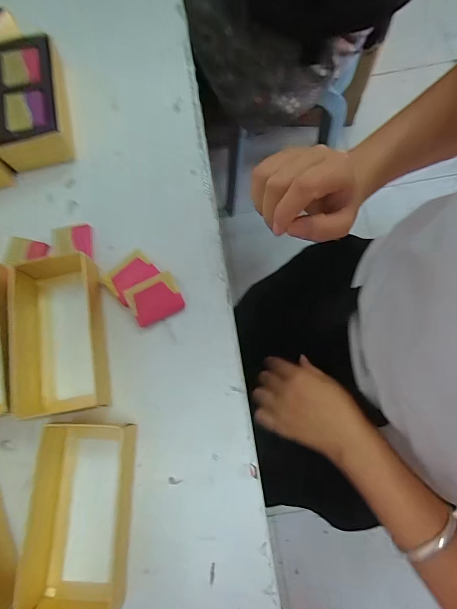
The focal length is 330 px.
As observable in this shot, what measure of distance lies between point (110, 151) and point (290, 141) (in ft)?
3.27

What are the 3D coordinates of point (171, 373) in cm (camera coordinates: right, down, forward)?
(-4.4, 5.4, 24.9)

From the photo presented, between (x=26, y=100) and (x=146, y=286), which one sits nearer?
(x=146, y=286)

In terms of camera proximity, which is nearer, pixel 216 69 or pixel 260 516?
pixel 260 516

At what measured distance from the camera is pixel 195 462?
0.749 ft

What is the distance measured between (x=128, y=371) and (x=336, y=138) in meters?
1.20

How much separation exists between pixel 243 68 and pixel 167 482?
635mm

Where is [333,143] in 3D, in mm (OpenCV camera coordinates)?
(372, -566, 1195)

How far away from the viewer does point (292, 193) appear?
21.6 centimetres

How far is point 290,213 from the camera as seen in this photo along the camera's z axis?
22.2cm

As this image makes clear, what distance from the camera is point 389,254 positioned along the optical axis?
317mm

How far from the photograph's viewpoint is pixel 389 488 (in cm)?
27.1

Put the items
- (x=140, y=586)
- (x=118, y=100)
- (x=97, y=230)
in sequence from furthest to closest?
(x=118, y=100)
(x=97, y=230)
(x=140, y=586)

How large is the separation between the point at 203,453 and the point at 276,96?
637mm

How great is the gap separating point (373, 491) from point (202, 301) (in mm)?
222

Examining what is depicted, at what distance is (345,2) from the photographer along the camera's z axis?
50.9 centimetres

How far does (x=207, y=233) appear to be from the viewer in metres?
0.28

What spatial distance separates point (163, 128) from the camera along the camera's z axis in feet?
1.04

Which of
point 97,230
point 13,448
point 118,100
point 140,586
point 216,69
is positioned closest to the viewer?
point 140,586

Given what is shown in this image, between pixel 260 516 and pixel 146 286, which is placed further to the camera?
pixel 146 286

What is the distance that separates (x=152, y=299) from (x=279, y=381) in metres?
0.17

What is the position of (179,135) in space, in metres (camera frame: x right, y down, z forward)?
(-0.046, -0.156, 0.313)

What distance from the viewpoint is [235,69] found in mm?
582
